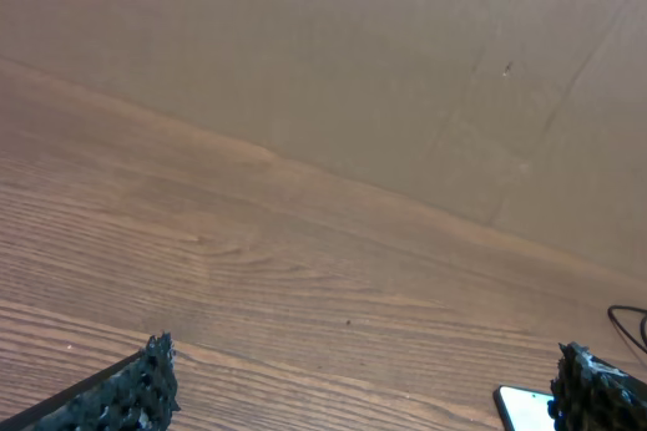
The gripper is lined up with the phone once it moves 13.0 centimeters to the right and 21.5 centimeters down.
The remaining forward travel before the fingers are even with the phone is 16.9 centimeters.
